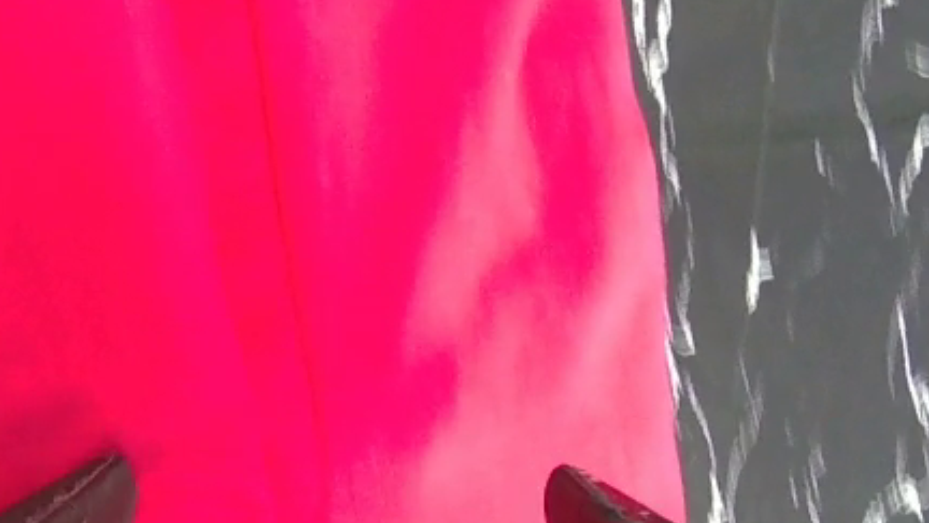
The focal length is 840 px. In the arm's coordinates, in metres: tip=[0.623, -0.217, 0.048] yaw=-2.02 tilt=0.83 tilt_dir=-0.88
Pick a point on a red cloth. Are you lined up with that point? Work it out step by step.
Red cloth: pixel (229, 166)
Spot straight below the gripper: (306, 463)
Gap right in the picture ≈ -0.017 m
Gap up in the picture ≈ 0.055 m
Picture right, in the arm's axes = (cos(yaw), sin(yaw)) = (cos(-2.02), sin(-2.02)) = (-0.434, -0.901)
Picture up, in the arm's axes = (-sin(yaw), cos(yaw)) = (0.901, -0.434)
Move = gap right × picture right + gap up × picture up = -0.017 × (-0.434, -0.901) + 0.055 × (0.901, -0.434) = (0.057, -0.009) m
Goal = tip + move = (0.623, -0.217) + (0.057, -0.009) = (0.680, -0.226) m
Length of the move = √(0.057² + (-0.009)²) = 0.058 m
Lined up (within 0.02 m)? 0.058 ≥ 0.02, so no
